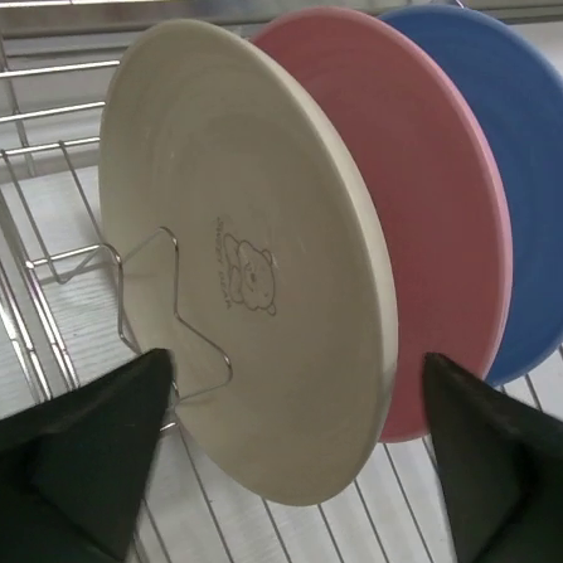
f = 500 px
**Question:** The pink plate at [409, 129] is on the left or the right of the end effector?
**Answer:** right

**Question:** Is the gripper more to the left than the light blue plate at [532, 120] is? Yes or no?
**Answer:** Yes

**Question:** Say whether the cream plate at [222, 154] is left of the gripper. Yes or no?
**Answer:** Yes

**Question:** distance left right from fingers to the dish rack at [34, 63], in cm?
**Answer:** left 16.8

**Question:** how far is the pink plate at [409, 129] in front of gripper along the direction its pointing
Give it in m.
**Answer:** 0.079

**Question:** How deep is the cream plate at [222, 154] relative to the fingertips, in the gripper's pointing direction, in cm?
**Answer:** 8.0

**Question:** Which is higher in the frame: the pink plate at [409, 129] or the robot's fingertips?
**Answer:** The pink plate at [409, 129]

